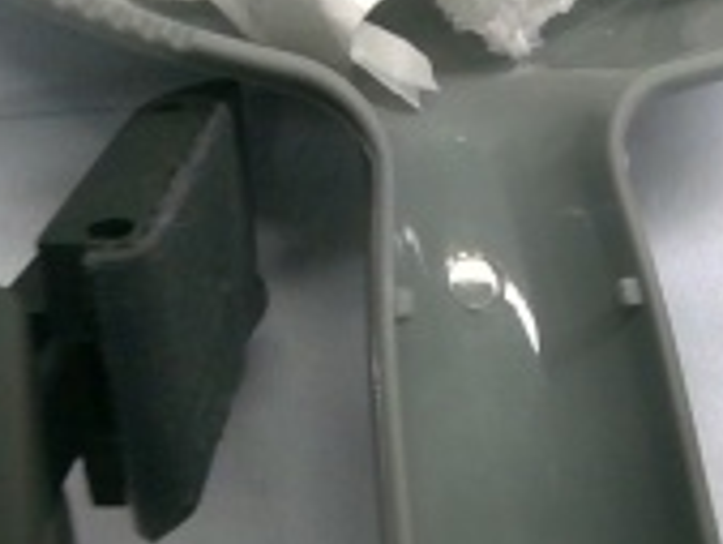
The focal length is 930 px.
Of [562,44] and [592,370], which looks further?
[562,44]

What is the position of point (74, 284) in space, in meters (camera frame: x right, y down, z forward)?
(-0.023, 0.001, 0.077)

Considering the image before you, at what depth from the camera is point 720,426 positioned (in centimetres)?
12.0

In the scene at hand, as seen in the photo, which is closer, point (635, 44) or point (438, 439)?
point (438, 439)

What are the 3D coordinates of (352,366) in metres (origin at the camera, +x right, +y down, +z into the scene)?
(-0.001, 0.012, 0.117)

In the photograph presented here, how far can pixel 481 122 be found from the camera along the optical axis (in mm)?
104

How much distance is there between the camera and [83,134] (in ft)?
0.398

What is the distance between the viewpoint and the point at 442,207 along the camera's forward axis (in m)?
0.100

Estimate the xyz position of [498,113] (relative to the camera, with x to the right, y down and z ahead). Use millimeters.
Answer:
(16, -18, 104)

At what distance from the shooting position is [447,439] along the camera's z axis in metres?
0.090

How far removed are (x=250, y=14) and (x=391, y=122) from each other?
0.063ft

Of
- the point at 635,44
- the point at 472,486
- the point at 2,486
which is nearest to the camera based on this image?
the point at 2,486

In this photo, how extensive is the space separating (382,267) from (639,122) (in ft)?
0.200

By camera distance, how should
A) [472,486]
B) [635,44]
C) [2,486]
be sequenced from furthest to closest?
[635,44] > [472,486] > [2,486]

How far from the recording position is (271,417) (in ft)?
0.373

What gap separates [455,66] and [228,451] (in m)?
0.053

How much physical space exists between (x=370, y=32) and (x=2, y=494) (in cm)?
6.0

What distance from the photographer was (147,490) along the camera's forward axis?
0.268 feet

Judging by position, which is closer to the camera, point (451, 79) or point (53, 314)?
point (53, 314)

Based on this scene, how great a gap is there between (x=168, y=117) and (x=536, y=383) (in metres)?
0.046

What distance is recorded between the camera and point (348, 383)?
0.116 metres

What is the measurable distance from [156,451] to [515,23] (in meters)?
0.061

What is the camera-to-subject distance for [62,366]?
77mm
